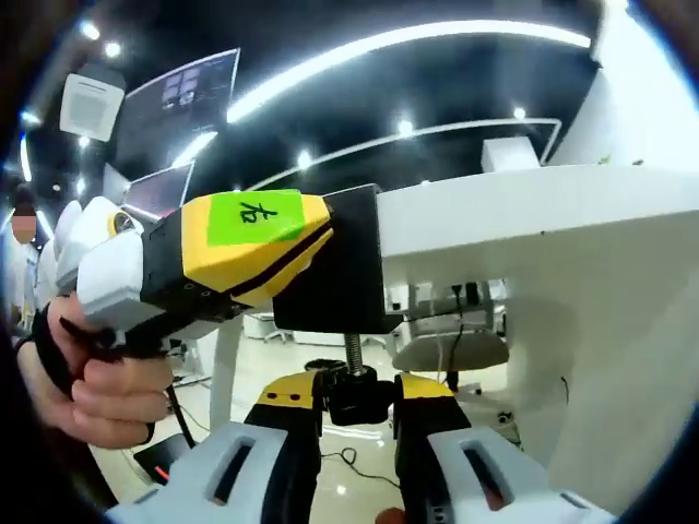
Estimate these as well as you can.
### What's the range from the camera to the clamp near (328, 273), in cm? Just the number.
8.3

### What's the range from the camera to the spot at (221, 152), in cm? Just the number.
278.8

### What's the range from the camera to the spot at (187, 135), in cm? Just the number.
54.3

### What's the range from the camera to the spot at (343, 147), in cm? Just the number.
315.8

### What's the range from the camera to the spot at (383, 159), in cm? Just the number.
346.1

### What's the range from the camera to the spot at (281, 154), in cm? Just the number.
313.5

